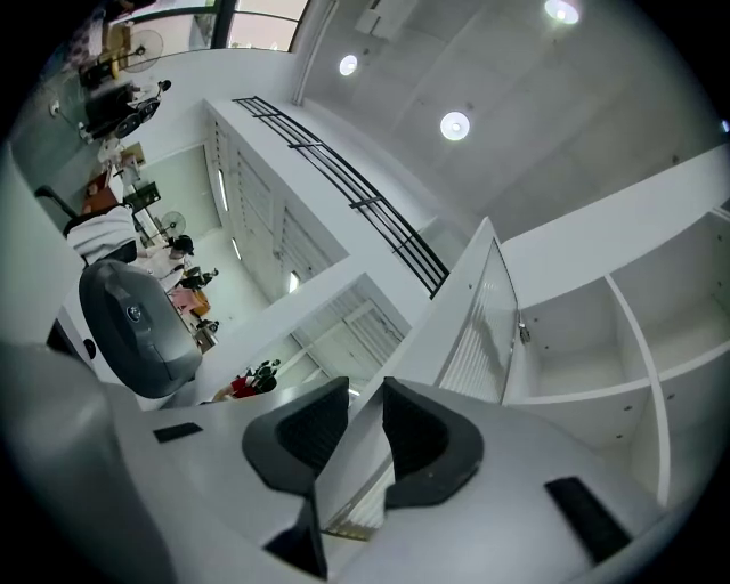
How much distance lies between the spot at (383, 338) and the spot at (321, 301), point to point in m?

Approximately 1.41 m.

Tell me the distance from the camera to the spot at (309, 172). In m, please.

Approximately 1.73 m.

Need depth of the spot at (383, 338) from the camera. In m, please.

Approximately 2.41 m.

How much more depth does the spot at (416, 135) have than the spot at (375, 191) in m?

Approximately 0.43 m.

